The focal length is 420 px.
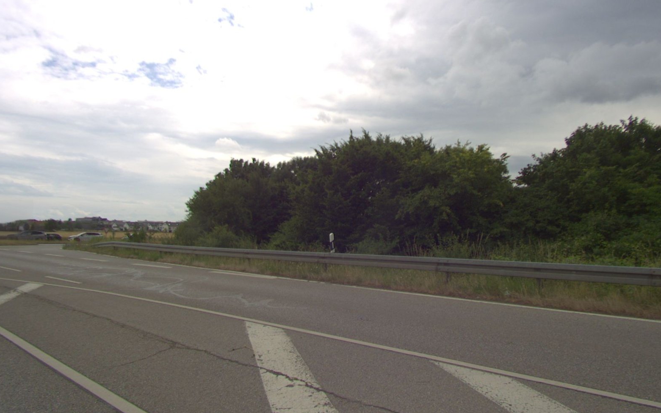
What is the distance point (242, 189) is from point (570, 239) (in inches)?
979

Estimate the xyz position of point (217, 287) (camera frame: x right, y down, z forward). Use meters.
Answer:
(-2.92, 2.03, 10.78)

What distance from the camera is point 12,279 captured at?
43.1ft

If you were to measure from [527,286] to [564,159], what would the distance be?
13.8m

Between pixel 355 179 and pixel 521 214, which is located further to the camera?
pixel 355 179

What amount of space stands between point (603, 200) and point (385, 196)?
8454 mm

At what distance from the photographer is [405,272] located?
503 inches

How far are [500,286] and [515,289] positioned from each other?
44cm

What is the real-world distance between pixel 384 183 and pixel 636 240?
35.0ft

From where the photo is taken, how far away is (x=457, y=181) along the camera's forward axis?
1758cm

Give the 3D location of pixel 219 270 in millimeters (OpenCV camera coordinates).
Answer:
(-3998, 2245, 15074)

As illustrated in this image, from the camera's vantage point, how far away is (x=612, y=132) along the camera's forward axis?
2027 cm

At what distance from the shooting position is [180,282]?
461 inches

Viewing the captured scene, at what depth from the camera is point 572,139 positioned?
70.0ft

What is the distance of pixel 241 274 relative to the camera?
13.8 metres

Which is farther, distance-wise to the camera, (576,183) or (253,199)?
(253,199)

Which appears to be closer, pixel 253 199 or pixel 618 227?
pixel 618 227

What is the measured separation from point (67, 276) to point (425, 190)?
1632 cm

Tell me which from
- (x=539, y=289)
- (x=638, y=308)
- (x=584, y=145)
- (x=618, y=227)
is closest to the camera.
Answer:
(x=638, y=308)

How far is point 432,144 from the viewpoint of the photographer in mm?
25920

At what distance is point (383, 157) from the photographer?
21.0 meters

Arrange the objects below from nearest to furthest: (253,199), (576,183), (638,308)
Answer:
(638,308) → (576,183) → (253,199)

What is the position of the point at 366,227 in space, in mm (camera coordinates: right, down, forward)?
(1860, 1075, 21696)
